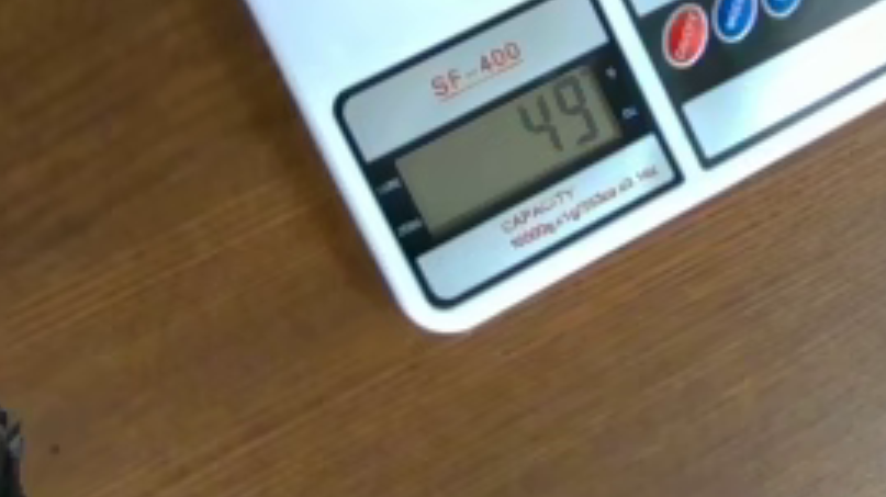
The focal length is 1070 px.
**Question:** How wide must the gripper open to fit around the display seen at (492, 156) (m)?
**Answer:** I'd estimate 0.020 m.

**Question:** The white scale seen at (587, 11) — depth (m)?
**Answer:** The depth is 0.257 m.

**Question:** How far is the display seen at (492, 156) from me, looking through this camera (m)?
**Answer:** Somewhere near 0.251 m.

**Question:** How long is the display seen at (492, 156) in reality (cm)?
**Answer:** 5.2 cm or so.

